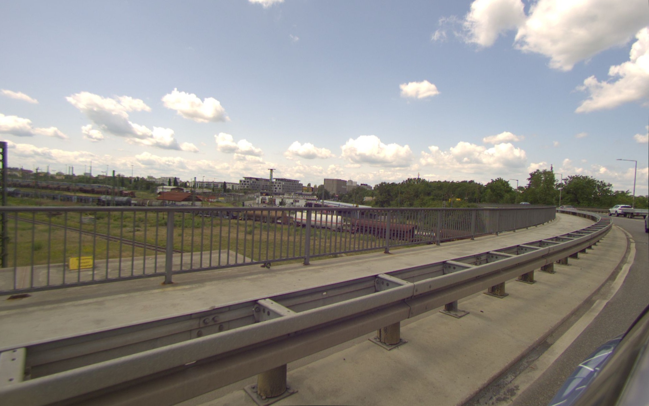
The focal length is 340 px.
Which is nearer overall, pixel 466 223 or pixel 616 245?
pixel 466 223

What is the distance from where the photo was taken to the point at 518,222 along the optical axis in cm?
1422

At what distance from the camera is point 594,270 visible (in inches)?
281

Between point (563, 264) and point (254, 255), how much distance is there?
42697mm

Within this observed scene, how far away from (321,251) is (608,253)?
44.7 m

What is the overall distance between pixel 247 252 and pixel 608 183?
84.9 meters

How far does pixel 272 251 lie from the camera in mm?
50807

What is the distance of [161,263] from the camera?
39633mm

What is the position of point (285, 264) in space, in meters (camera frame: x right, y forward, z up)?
(-4.41, 43.19, -8.02)

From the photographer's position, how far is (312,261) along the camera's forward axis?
149ft

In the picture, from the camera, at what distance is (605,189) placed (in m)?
78.5

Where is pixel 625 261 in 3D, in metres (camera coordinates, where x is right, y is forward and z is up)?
(8.08, 8.87, -1.57)

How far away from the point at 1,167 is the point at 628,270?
24.1 m

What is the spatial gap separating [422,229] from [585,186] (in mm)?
93210

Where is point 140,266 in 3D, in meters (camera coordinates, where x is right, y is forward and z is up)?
(-20.31, 37.98, -7.33)

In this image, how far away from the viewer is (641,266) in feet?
26.5

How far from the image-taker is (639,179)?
5342cm

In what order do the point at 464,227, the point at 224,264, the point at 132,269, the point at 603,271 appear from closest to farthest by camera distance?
the point at 603,271
the point at 464,227
the point at 132,269
the point at 224,264

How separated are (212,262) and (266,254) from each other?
295 inches

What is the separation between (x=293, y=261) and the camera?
145 ft

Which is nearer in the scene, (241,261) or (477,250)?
(477,250)

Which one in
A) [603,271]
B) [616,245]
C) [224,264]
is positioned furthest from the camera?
[224,264]

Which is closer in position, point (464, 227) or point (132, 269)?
point (464, 227)
